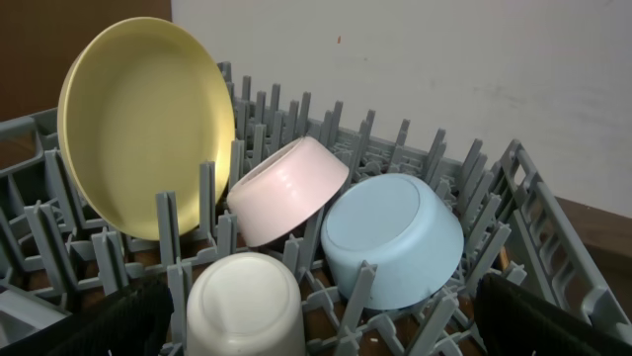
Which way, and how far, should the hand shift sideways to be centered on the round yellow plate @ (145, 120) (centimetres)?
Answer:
left: 14.8 cm
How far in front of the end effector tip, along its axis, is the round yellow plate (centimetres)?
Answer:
19.7 cm
